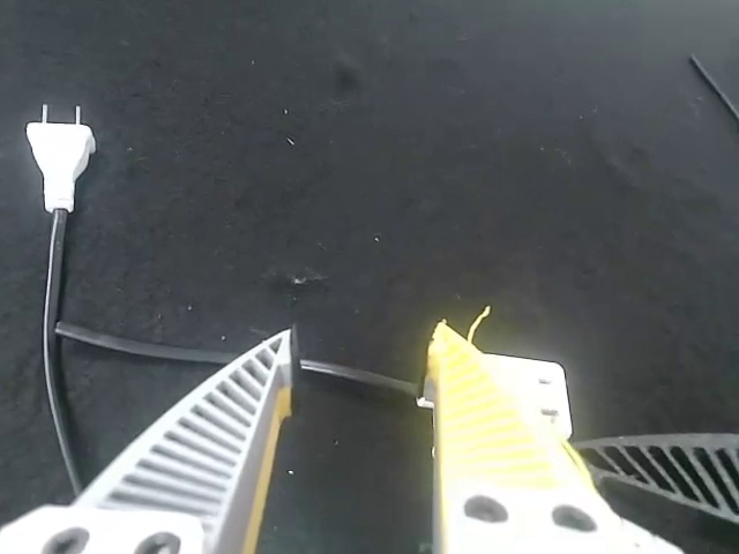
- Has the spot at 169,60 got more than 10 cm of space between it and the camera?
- Yep
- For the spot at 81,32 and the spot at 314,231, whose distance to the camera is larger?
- The spot at 81,32
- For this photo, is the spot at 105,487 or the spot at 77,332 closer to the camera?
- The spot at 105,487
